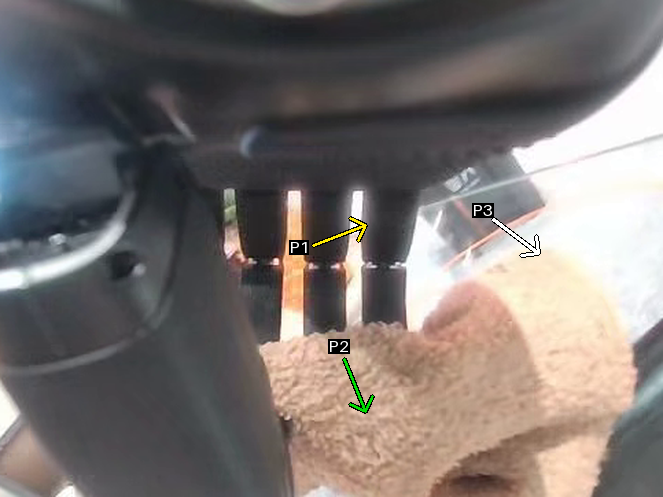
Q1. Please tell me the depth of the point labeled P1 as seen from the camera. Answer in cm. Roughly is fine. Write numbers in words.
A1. Fourteen centimetres

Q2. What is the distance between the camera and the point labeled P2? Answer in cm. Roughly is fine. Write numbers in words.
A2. Seven centimetres

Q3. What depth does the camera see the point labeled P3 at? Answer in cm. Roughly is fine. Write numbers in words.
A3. Nine centimetres

